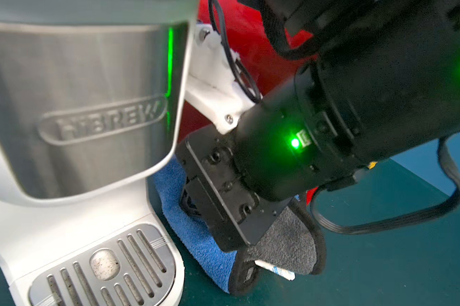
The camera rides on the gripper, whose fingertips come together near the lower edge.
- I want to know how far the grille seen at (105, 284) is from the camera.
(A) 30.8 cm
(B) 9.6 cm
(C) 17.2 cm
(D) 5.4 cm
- C
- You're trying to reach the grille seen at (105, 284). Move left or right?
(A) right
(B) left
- B
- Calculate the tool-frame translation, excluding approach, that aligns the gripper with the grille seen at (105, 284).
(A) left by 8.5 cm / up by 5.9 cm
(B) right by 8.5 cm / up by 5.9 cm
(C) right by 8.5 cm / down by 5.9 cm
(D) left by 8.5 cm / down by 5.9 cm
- D
